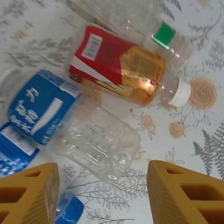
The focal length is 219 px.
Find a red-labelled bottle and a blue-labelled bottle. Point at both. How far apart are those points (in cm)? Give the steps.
Red-labelled bottle: pixel (115, 66), depth ~ 20.5 cm
Blue-labelled bottle: pixel (41, 104), depth ~ 18.8 cm
Difference in the image plane ~ 7.4 cm
Depth difference = 20.5 - 18.8 = 1.7 cm
Total distance = sqrt(difference in the image plane**2 + depth difference**2) = sqrt(7.4**2 + 1.7**2) = 7.6 cm
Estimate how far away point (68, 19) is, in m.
0.270
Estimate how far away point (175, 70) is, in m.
0.247
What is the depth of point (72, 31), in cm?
26.8
